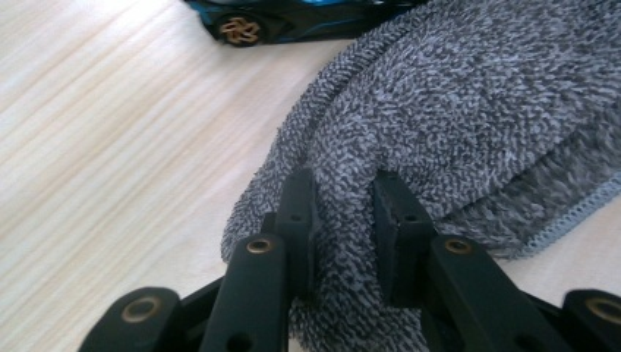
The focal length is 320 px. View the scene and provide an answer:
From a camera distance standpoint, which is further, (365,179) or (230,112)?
(230,112)

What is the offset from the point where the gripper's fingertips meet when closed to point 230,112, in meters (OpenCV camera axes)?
(-0.047, -0.037, 0.034)

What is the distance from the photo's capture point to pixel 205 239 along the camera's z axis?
13.2 cm

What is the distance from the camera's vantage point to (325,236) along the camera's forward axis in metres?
0.083

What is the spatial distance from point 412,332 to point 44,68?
0.197 m

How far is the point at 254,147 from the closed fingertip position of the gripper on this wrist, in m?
0.050

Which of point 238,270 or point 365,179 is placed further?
point 365,179

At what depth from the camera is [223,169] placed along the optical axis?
0.140 meters

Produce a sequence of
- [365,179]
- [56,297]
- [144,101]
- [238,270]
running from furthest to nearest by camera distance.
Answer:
[144,101] > [56,297] > [365,179] > [238,270]

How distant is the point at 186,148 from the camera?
0.143 m

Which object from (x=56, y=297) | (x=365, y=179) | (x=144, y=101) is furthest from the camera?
(x=144, y=101)

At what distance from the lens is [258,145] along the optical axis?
143 millimetres

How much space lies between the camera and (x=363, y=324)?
0.078 metres

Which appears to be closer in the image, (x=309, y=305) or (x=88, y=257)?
(x=309, y=305)

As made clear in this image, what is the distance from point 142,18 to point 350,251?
0.162 metres

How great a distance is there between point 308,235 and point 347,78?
0.056m

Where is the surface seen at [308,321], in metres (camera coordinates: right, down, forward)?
(-0.001, 0.037, 0.081)

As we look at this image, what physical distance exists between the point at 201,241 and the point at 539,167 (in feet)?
0.398

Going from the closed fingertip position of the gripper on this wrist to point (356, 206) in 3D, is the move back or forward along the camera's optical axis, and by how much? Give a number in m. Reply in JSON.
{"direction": "back", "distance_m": 0.030}

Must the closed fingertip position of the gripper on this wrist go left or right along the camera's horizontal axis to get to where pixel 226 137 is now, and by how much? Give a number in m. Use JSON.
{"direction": "left", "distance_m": 0.048}

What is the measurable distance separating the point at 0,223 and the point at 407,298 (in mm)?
166

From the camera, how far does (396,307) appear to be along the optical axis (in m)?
0.074

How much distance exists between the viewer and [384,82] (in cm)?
9.3

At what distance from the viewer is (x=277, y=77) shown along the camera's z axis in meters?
0.153

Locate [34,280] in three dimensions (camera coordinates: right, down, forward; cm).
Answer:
(-11.2, 4.2, 12.8)

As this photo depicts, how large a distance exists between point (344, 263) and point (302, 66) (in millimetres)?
106

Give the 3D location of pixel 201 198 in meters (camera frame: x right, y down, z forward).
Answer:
(-0.047, 0.010, 0.137)
